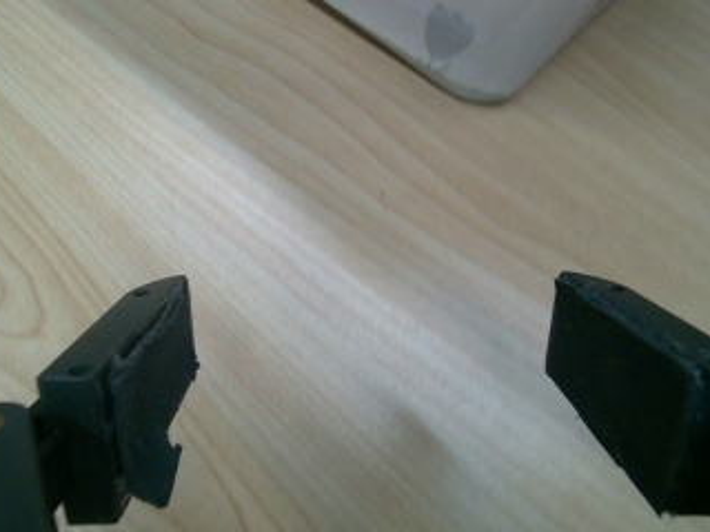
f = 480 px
> Checking: how far is the bin @ <484, 45> from my camera right now? A rough figure will do.
170mm
> Camera distance of the point at <480, 91>? A rough figure will do.
184mm
> The point at <280, 211>: more than 99mm from the lens or not? Write 1 for yes and 0 for no.
1
> Which is further off, the point at <160, 107> or the point at <580, 149>?
the point at <580, 149>
> Depth of the point at <671, 187> from the viewer? A rough figure will do.
190mm
> From the camera's point of view, which is nearer: the point at <668, 109> or the point at <282, 167>?
the point at <282, 167>
> distance from the point at <282, 167> to the bin @ <484, 45>? A rough figure will do.
83mm
> Work out how far the point at <671, 187> is from the point at <580, 149>. A rough figure will do.
37mm
